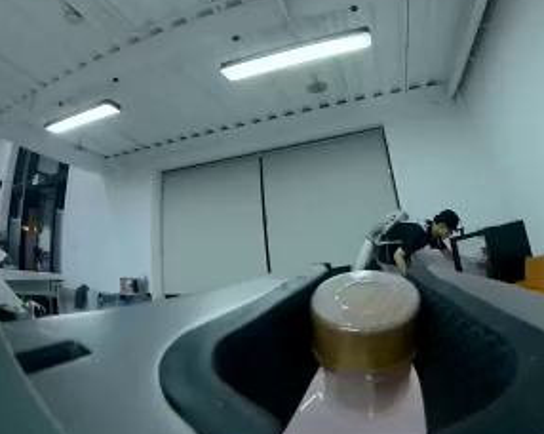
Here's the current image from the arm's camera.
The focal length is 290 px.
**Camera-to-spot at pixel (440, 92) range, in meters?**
2.89 m

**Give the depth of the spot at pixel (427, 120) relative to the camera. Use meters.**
3.00 m

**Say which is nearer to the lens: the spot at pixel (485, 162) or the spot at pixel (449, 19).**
the spot at pixel (449, 19)

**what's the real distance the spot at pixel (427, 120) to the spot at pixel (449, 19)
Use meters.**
1.42 m

